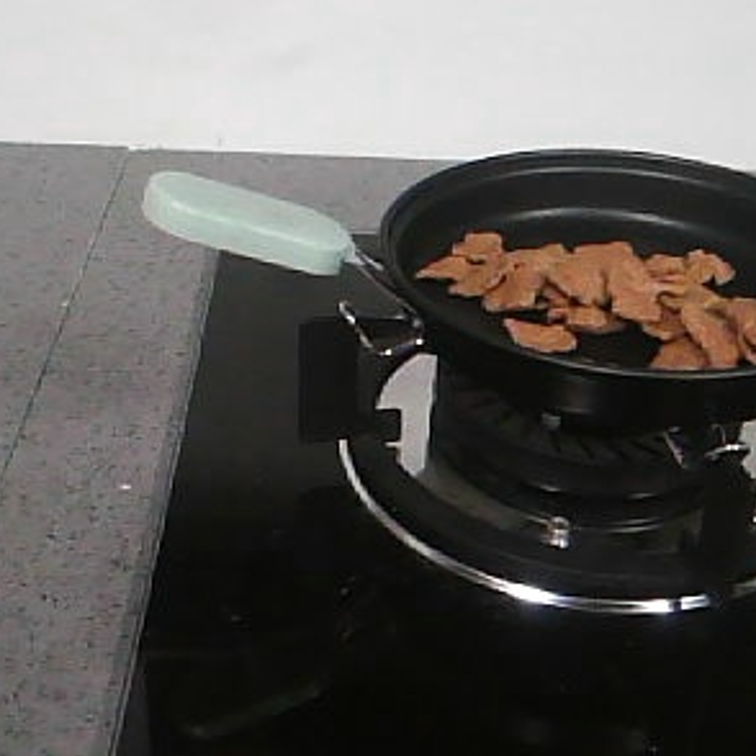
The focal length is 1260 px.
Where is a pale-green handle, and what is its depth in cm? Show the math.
Pixel: (207, 212)
Edge pixels: (144, 193), (352, 254)
Apparent span = √((352 − 144)² + (254 − 193)²) = 217 px
Physical span ≈ 6.5 cm
Distance from the camera = focal length × physical span ÷ apparent span = 1260 × 6.5 ÷ 217 = 37.7 cm
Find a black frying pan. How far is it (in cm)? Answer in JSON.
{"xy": [659, 204], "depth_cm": 48.9}
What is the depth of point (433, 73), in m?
0.676
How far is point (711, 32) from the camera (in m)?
0.665
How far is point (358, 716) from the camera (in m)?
0.357
